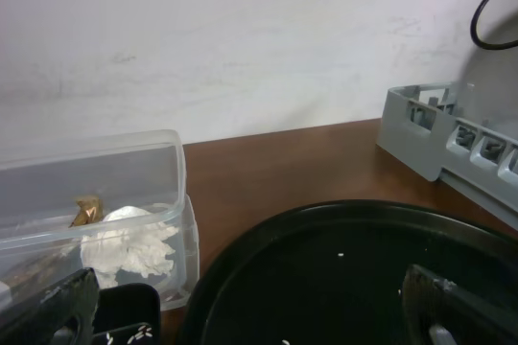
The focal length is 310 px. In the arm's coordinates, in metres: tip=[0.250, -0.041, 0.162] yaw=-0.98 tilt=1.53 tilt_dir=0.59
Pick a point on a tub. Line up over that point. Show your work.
Tub: pixel (137, 164)
Going straight down, the gripper lands: below the image
Error right in the image ≈ -0.153 m
Error up in the image ≈ 0.289 m
Image right, in the arm's axes = (cos(yaw), sin(yaw)) = (cos(-0.98), sin(-0.98)) = (0.557, -0.830)
Image up, in the arm's axes = (-sin(yaw), cos(yaw)) = (0.830, 0.557)
Move = error right × image right + error up × image up = -0.153 × (0.557, -0.830) + 0.289 × (0.830, 0.557) = (0.155, 0.288) m
Goal = tip + move = (0.250, -0.041) + (0.155, 0.288) = (0.405, 0.247) m
Distance to move = √(0.155² + 0.288²) = 0.327 m
Lined up before the move (within 0.02 m)? 0.327 ≥ 0.02, so no
